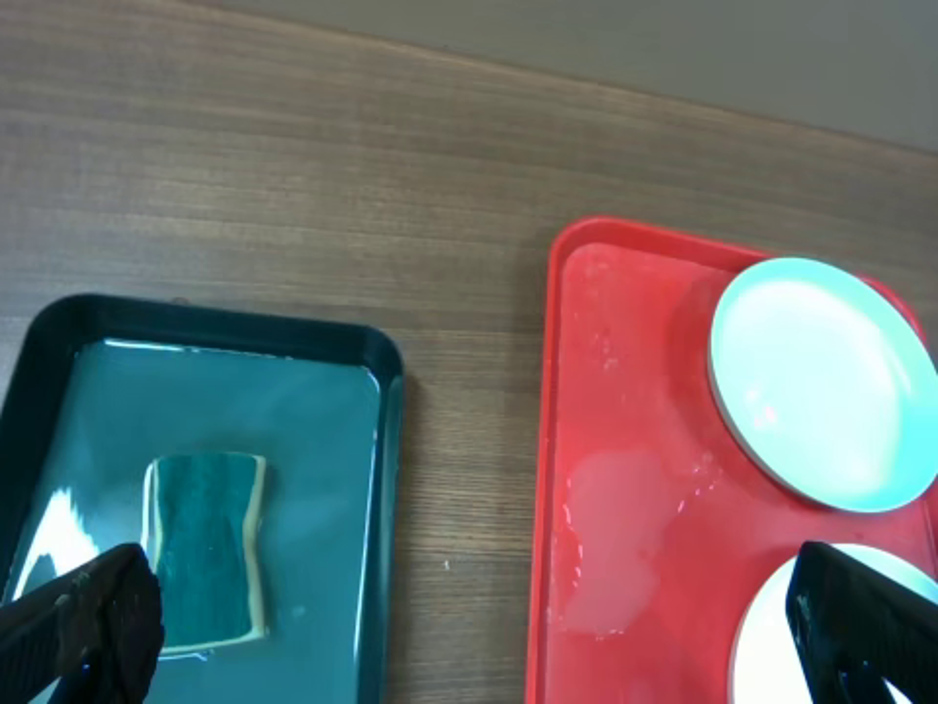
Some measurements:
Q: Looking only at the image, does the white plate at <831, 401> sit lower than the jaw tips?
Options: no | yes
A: no
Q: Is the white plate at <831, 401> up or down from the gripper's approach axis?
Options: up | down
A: down
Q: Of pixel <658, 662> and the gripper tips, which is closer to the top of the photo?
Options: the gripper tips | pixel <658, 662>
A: the gripper tips
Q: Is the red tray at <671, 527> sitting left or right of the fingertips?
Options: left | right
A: right
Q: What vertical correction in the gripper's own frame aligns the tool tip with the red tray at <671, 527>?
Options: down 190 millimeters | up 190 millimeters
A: down 190 millimeters
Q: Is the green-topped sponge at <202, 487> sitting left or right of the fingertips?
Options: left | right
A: left
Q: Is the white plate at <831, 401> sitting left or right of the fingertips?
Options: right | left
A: right
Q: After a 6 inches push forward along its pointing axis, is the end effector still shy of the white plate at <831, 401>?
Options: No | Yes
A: Yes
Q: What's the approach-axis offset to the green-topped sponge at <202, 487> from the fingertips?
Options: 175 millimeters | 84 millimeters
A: 175 millimeters
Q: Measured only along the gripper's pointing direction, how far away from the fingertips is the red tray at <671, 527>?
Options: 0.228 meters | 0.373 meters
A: 0.228 meters
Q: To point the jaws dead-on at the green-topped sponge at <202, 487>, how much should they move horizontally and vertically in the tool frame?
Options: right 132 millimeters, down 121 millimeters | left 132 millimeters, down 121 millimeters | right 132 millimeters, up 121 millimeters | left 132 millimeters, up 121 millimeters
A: left 132 millimeters, down 121 millimeters
